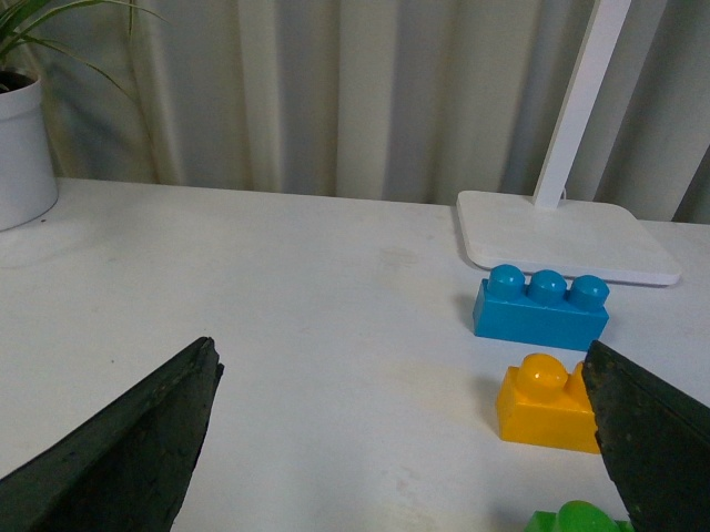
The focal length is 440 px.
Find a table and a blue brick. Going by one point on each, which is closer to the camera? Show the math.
Table: at (277, 309), depth ≈ 38.4 cm
Blue brick: at (543, 309), depth ≈ 34.1 cm
Depths: 34.1 < 38.4
Answer: blue brick
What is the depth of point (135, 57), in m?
0.549
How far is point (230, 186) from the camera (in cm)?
64.9
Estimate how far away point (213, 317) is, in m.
0.372
